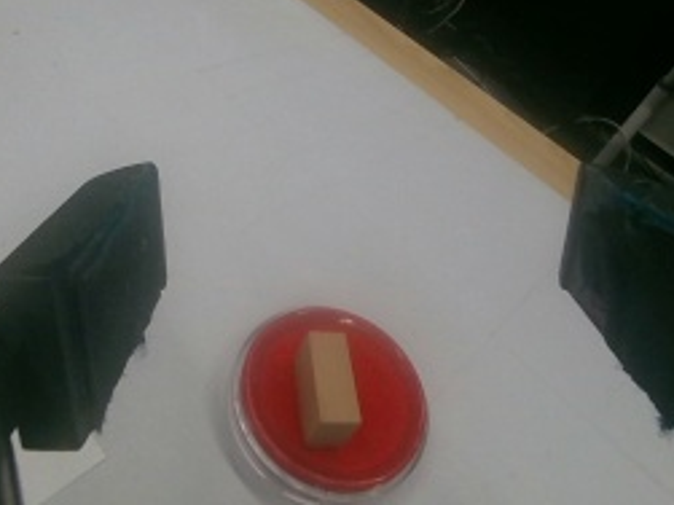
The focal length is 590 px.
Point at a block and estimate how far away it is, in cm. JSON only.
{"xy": [326, 374], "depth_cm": 20.5}
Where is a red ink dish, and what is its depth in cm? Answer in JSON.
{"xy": [345, 474], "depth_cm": 20.5}
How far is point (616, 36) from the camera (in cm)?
155.4
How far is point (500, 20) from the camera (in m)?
1.825
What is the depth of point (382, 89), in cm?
43.4
